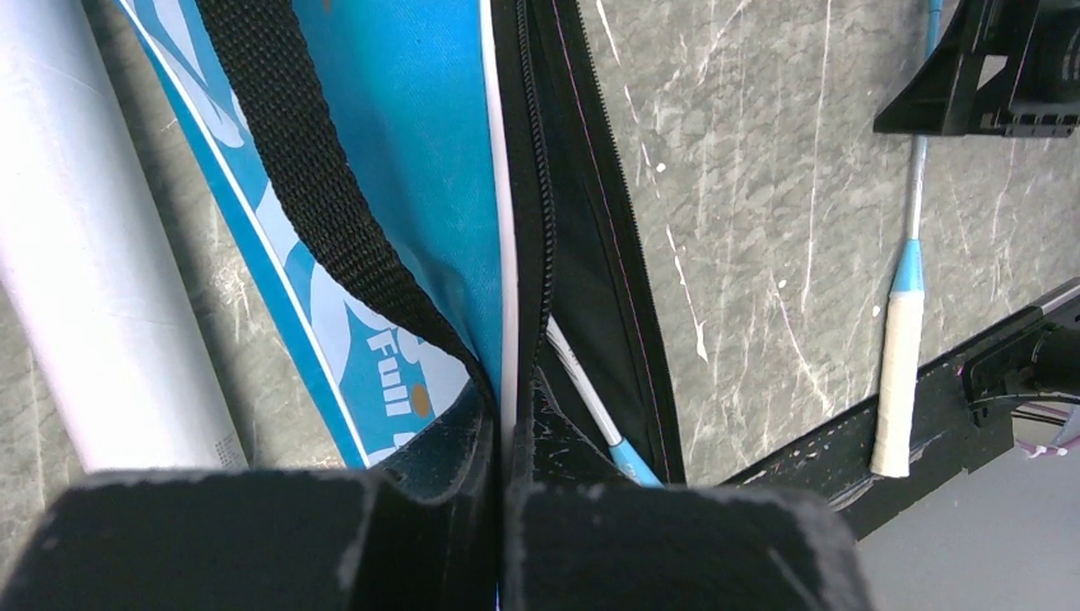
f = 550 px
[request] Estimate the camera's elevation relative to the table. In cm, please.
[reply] about 36 cm
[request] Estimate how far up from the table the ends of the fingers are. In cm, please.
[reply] about 22 cm
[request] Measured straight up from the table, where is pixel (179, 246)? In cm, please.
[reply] about 0 cm
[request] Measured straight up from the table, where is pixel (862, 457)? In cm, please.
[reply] about 0 cm
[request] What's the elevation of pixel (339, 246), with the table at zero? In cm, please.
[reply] about 22 cm
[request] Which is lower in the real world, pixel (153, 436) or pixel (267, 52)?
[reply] pixel (153, 436)
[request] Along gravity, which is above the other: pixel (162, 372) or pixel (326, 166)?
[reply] pixel (326, 166)
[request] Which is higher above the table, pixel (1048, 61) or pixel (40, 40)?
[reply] pixel (1048, 61)
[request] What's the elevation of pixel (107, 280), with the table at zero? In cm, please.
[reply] about 2 cm
